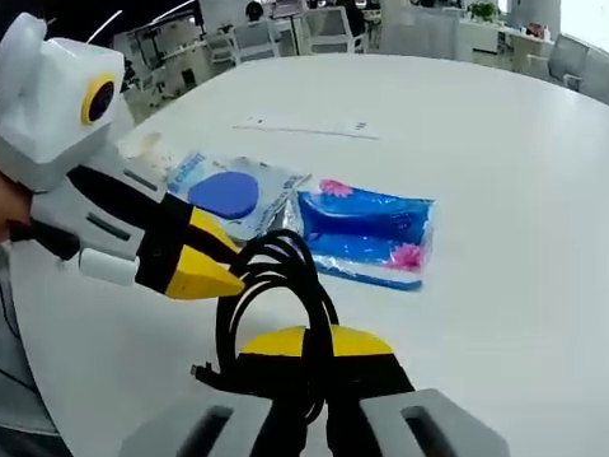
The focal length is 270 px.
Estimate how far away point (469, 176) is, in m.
0.296
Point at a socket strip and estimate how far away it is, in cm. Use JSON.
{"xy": [304, 127], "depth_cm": 44.8}
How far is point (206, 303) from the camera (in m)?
0.225
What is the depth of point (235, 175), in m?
0.351
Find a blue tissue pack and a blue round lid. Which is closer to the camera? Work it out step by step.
Blue tissue pack: at (368, 232), depth ≈ 24.3 cm
Blue round lid: at (228, 191), depth ≈ 32.6 cm
Compare the depths: 24.3 < 32.6
Closer: blue tissue pack
